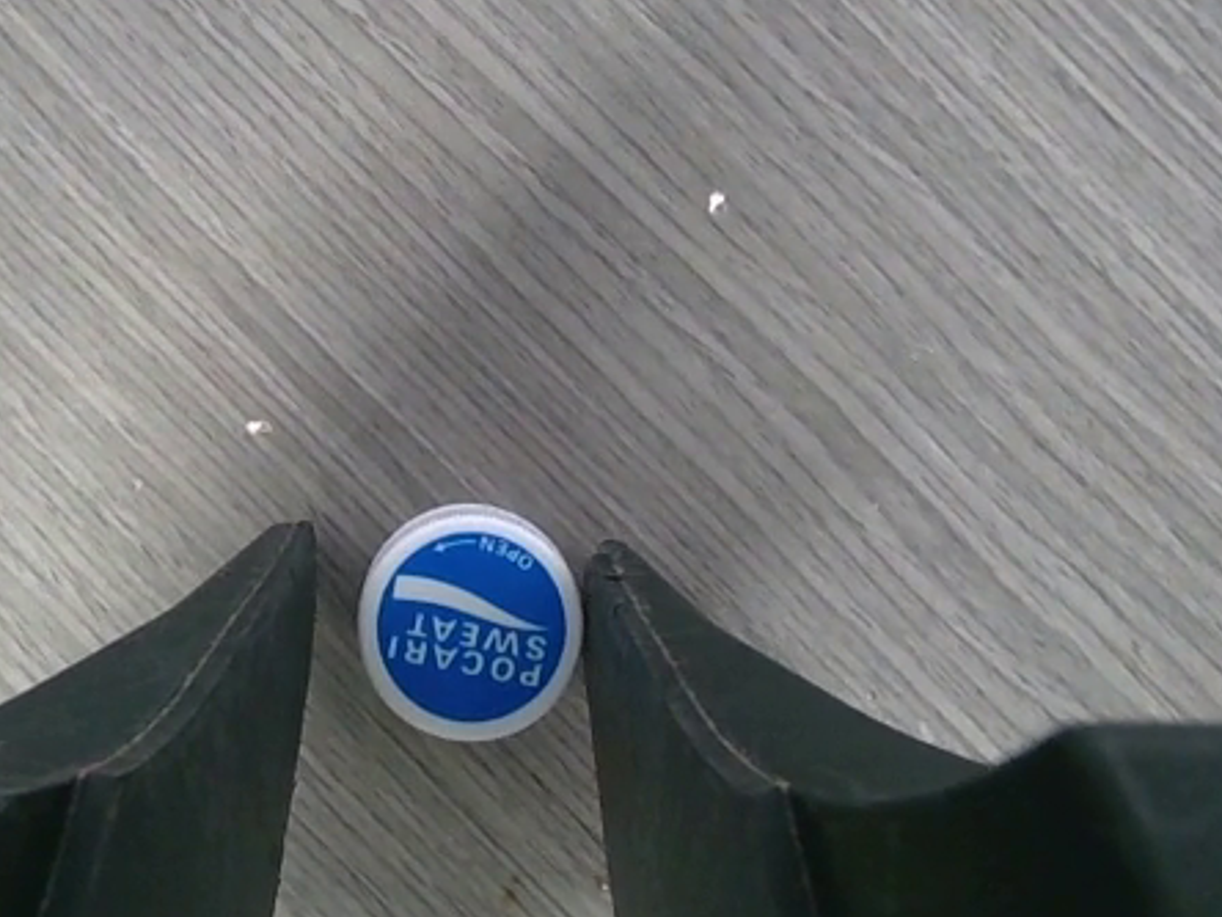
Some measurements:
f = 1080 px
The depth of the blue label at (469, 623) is 13.6cm.
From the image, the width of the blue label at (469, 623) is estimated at 2.3cm.
